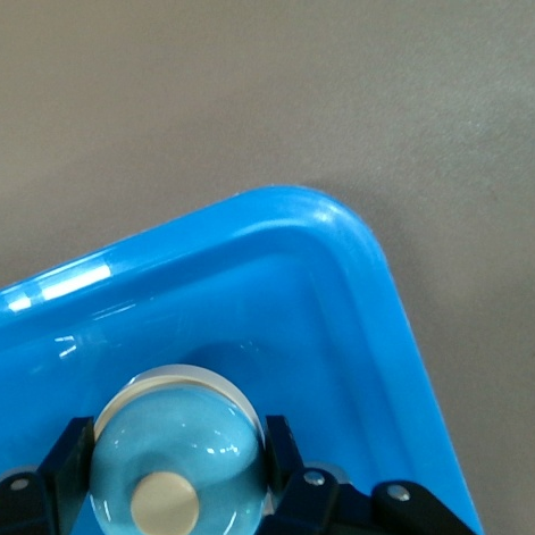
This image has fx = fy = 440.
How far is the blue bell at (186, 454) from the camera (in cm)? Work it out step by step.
True span ≈ 5.3 cm
Endpoints: (92, 454), (264, 454)
Apparent span = 264 - 92 = 172 px
Depth = focal length · true span / apparent span = 440 · 5.3 / 172 = 13.6 cm
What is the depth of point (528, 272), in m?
0.16
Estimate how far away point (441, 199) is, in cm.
16.8
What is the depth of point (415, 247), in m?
0.17
